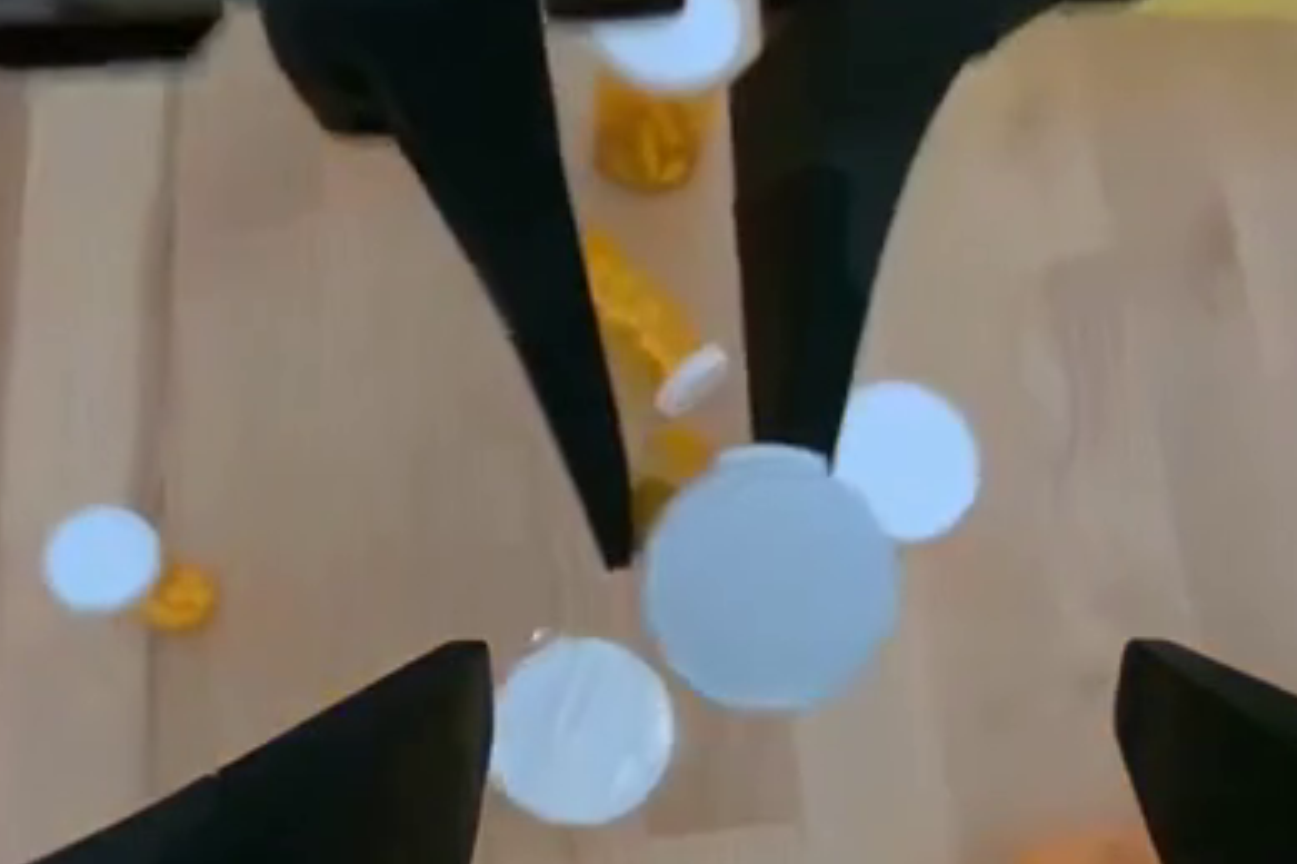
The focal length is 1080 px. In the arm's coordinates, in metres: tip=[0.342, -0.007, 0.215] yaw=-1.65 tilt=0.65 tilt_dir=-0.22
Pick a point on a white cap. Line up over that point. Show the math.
White cap: at (585, 735)
Going straight down, the gripper lands at: (800, 680)
Gap right in the picture ≈ -0.020 m
Gap up in the picture ≈ 0.005 m (measured in the arm's xy plane; from this camera angle, the point appears below the landing spot)
Picture right, in the arm's axes = (cos(yaw), sin(yaw)) = (cos(-1.65), sin(-1.65)) = (-0.079, -0.997)
Picture up, in the arm's axes = (-sin(yaw), cos(yaw)) = (0.997, -0.079)
Move = gap right × picture right + gap up × picture up = -0.020 × (-0.079, -0.997) + 0.005 × (0.997, -0.079) = (0.007, 0.020) m
Target = tip + move = (0.342, -0.007) + (0.007, 0.020) = (0.349, 0.013) m
Distance to move = √(0.007² + 0.020²) = 0.021 m
Lined up before the move (within 0.02 m)? 0.021 ≥ 0.02, so no
